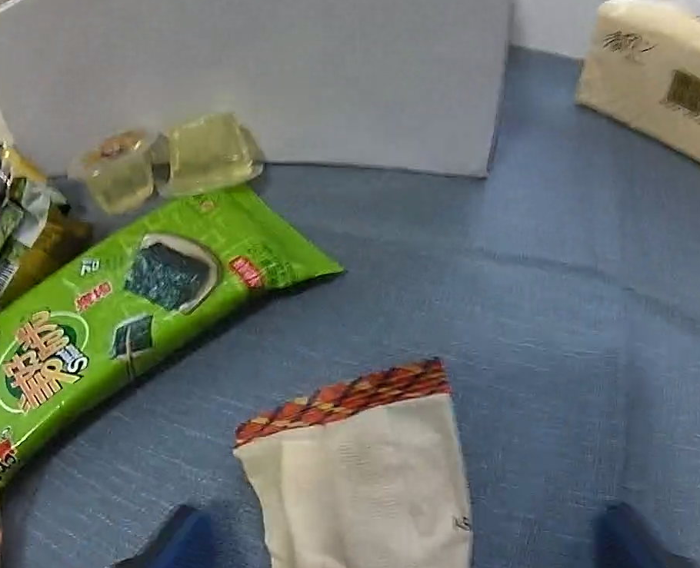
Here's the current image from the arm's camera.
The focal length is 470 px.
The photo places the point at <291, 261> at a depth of 16 centimeters.
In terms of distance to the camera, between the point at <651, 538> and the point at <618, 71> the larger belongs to the point at <618, 71>.
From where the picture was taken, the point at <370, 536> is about 9 centimeters away.
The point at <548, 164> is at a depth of 21 centimeters.
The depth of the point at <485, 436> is 12 centimeters.
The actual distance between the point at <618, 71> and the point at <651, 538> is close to 26 centimeters.
